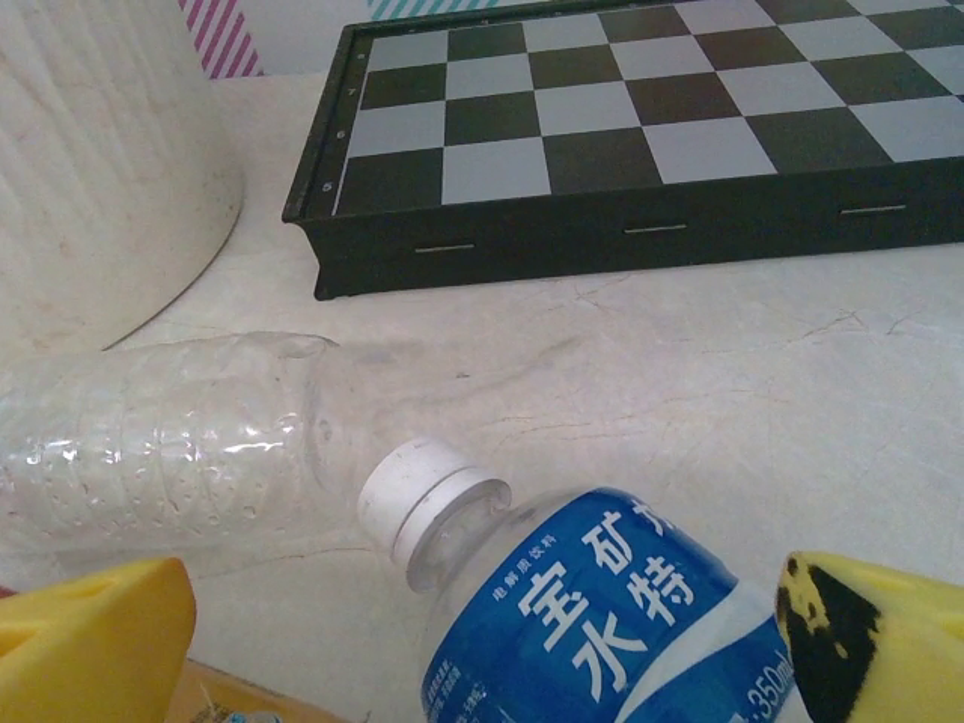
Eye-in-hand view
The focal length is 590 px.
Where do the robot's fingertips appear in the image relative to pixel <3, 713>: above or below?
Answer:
above
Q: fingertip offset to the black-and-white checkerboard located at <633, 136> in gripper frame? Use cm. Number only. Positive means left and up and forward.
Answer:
[-5.9, 5.1, 17.6]
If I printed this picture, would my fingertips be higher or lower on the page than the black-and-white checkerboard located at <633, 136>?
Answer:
lower
